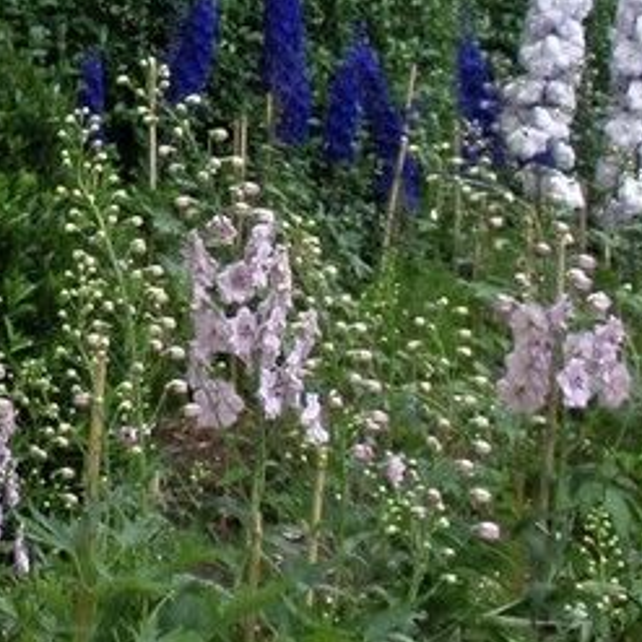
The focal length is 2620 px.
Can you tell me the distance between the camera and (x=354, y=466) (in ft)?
15.2

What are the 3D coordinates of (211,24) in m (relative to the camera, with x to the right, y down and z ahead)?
(-0.29, -0.77, 6.87)

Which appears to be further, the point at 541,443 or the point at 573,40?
the point at 573,40

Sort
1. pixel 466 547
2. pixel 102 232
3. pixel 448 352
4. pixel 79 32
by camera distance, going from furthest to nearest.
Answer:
pixel 79 32 > pixel 448 352 > pixel 466 547 > pixel 102 232

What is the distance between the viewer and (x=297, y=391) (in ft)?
13.2

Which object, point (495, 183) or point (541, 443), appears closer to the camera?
point (541, 443)

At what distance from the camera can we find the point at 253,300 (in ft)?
13.0

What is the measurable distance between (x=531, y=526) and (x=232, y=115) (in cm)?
278

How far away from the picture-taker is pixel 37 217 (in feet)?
17.5

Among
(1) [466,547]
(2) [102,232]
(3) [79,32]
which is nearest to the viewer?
(2) [102,232]

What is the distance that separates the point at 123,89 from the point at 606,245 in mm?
1413

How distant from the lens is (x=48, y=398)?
516cm

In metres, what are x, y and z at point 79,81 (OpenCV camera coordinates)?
(-0.64, -0.63, 6.97)

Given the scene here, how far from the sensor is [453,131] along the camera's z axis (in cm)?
835

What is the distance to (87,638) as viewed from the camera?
335 cm

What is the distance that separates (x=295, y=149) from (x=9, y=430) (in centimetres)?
359

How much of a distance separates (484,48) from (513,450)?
456cm

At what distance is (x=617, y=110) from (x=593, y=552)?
1.69 m

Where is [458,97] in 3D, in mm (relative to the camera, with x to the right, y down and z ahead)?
(440, -715, 8452)

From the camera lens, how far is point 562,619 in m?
4.77

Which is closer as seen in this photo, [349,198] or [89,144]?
[89,144]

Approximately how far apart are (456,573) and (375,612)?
1.27 feet

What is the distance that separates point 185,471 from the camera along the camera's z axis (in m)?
5.23
